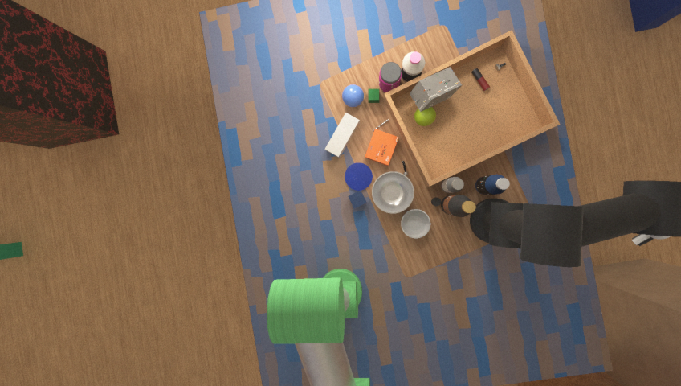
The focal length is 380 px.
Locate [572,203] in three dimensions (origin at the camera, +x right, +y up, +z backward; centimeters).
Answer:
(69.0, -3.2, -114.3)

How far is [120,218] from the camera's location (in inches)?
88.32

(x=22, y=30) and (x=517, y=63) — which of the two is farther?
(x=22, y=30)

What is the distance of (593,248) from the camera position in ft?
6.61

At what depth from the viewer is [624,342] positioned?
164.1cm

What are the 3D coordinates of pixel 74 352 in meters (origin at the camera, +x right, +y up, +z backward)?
(-1.568, -0.939, -2.260)

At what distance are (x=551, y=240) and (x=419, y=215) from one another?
1.609 feet

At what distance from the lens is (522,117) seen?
1.15 meters

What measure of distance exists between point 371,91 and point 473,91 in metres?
0.31

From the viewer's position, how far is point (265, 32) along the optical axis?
1.23 meters

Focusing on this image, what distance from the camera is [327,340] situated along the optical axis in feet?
1.97

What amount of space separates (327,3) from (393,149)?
0.51m

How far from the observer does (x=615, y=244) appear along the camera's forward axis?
200.5 centimetres

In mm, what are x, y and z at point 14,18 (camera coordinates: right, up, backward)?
(-1419, 759, -1667)

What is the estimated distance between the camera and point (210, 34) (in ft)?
4.08

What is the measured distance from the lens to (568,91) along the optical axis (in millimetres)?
2033

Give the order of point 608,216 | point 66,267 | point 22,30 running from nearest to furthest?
point 608,216 → point 22,30 → point 66,267

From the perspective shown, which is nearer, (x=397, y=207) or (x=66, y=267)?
(x=397, y=207)

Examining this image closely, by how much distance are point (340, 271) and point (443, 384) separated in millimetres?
469

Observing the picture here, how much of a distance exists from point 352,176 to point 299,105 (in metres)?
0.28

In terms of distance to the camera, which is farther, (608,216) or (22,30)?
(22,30)

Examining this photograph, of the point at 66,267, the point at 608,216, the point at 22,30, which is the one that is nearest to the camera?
the point at 608,216

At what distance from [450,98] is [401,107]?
0.15 metres
